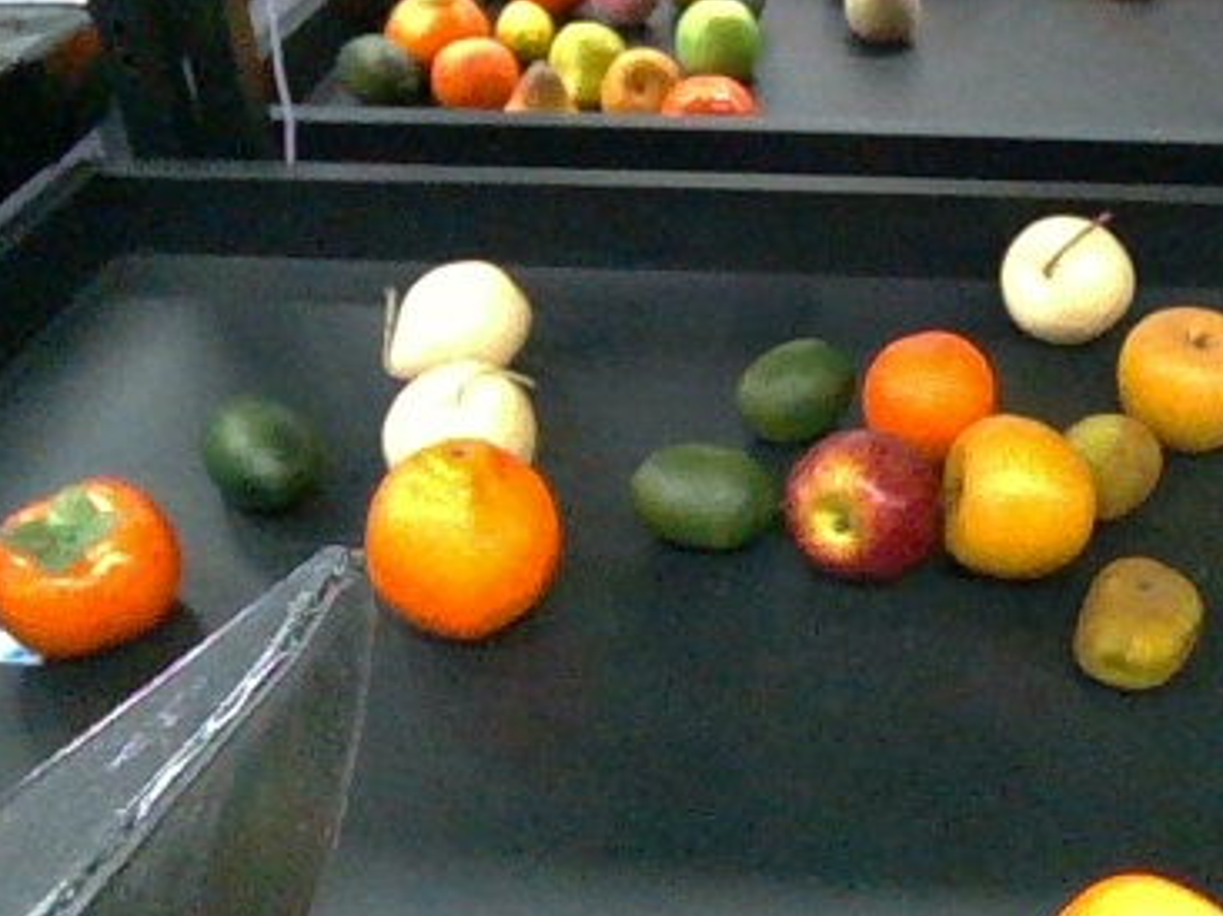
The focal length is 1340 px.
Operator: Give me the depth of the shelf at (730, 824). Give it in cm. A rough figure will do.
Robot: The camera is 58 cm from the shelf at (730, 824).
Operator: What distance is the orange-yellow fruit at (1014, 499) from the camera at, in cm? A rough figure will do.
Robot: That's 68 cm.
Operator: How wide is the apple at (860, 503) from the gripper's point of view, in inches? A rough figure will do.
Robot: Looks like 3 in.
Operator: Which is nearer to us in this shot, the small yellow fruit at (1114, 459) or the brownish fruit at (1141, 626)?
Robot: That would be the brownish fruit.
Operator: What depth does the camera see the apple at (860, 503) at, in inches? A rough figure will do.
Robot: The camera is 27 in from the apple at (860, 503).
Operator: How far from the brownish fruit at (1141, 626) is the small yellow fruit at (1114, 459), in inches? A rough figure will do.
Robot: I'd say 5 in.
